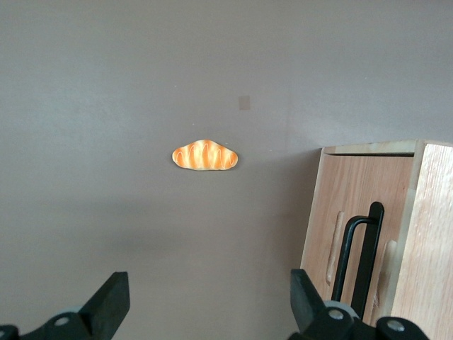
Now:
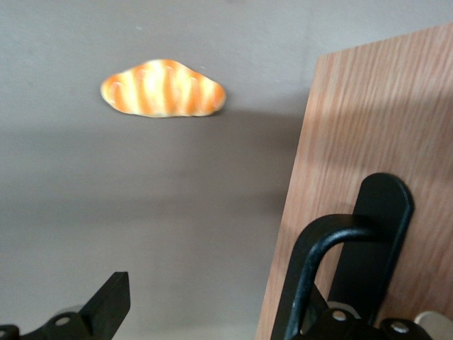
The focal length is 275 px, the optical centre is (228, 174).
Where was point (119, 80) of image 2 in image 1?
[181, 150]
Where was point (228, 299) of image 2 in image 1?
[240, 296]
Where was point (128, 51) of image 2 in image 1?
[187, 135]
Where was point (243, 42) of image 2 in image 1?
[249, 129]
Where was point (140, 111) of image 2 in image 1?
[190, 166]
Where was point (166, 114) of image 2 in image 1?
[204, 168]
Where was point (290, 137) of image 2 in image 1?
[280, 183]
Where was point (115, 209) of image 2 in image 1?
[172, 223]
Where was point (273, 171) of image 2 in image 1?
[270, 205]
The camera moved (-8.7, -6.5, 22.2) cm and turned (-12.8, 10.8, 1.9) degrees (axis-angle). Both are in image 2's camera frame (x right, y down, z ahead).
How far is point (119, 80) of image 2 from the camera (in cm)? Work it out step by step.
Match in image 1: (181, 150)
Lens distortion: small
With the camera's turn undone = (181, 150) rotated by (12.8, -10.8, -1.9) degrees = (119, 85)
Disparity in y = 85 - 80 = 5 px, too small to triangulate
Depth by eye ≈ 29.2 cm
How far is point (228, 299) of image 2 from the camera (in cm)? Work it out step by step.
Match in image 1: (240, 296)
Lens distortion: small
With the camera's turn undone = (240, 296) rotated by (12.8, -10.8, -1.9) degrees = (191, 229)
Disparity in y = 229 - 299 = -70 px
Pixels from centre = 229 - 174 = 55 px
Depth = (focal length × move down - pixels from centre × move ahead) / disparity = (275 × (-6.5) - 55 × 22.2) / (-70) = (-1787.5 - 1221) / (-70) = -3008.5 / (-70) = 43.0 cm
